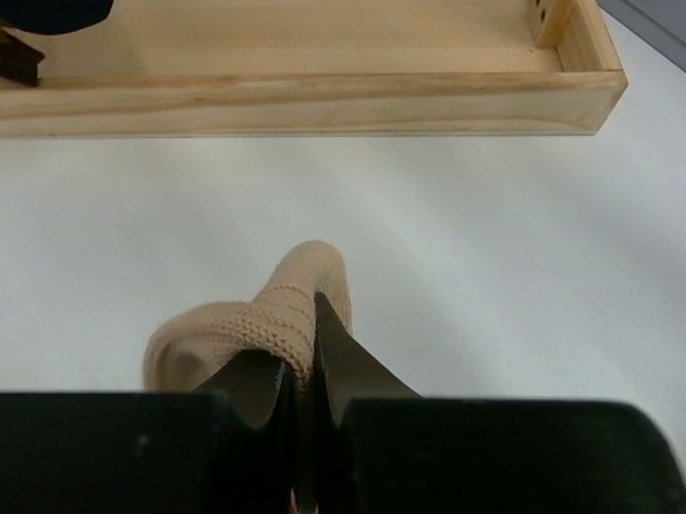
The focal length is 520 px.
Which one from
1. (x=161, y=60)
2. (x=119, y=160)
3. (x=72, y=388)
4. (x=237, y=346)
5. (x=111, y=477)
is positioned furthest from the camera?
(x=161, y=60)

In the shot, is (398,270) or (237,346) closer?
(237,346)

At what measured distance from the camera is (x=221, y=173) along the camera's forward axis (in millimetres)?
395

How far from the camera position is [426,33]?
0.471 metres

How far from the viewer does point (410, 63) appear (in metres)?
0.453

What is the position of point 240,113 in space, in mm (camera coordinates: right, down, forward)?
(-78, -109, 392)

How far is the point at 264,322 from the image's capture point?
100 mm

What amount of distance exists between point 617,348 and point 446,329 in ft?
0.351

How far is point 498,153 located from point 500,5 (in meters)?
0.177

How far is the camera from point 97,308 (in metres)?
0.339

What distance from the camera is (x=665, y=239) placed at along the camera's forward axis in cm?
37.8

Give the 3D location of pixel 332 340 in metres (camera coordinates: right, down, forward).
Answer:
(-0.002, 0.017, 0.109)

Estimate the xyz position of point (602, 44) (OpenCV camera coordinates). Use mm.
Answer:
(195, -160, 398)

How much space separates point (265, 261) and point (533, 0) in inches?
13.43

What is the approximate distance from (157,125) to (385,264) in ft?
0.682

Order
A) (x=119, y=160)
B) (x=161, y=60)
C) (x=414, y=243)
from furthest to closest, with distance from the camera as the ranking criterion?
(x=161, y=60) → (x=119, y=160) → (x=414, y=243)

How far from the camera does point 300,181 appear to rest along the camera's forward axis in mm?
393

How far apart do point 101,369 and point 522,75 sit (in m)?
0.351

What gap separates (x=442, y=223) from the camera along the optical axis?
0.379 m

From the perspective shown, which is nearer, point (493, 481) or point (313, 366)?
point (493, 481)

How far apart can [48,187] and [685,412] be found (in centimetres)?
45.6

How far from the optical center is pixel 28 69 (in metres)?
0.359
